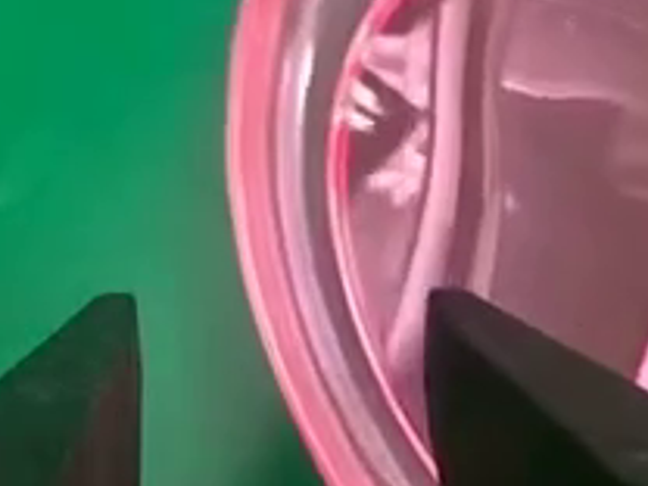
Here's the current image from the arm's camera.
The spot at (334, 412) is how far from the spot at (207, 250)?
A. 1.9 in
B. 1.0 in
B
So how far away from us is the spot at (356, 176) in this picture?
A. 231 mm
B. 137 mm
B
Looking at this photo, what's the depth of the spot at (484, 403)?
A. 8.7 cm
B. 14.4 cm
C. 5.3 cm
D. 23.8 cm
A
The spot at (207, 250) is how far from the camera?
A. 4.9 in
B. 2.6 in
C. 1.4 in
A
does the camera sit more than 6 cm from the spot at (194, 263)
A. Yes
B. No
A
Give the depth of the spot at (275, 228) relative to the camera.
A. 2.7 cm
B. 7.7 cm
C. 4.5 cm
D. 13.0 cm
D
